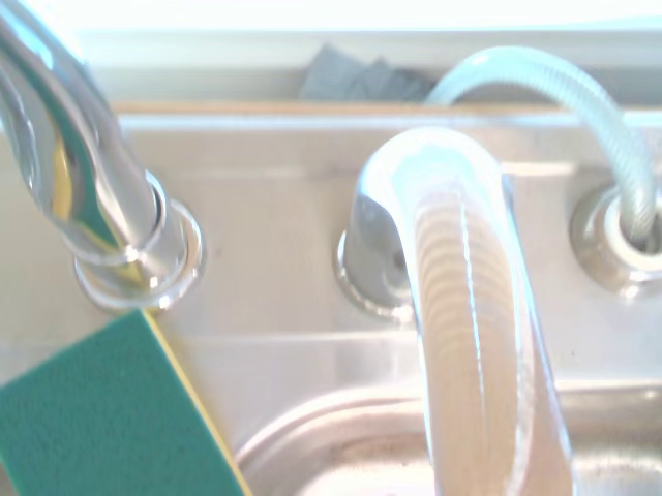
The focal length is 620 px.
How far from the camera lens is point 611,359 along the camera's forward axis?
0.880 feet

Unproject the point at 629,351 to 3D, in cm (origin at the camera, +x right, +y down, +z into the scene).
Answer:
(12.5, 4.3, 27.0)

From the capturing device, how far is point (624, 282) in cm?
27.5

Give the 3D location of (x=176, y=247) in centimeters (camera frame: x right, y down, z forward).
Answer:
(-6.4, -0.2, 24.3)

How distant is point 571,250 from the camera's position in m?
0.281

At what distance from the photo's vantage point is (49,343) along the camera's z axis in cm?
24.4

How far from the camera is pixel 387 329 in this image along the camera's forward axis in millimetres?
262

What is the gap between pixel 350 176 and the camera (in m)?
0.278

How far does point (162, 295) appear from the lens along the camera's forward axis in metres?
0.251

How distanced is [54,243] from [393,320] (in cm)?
14.4

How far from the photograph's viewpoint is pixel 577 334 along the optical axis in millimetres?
270

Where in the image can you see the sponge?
(104, 414)

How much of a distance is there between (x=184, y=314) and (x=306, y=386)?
0.058 m

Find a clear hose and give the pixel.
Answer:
(635, 181)

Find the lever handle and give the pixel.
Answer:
(471, 311)
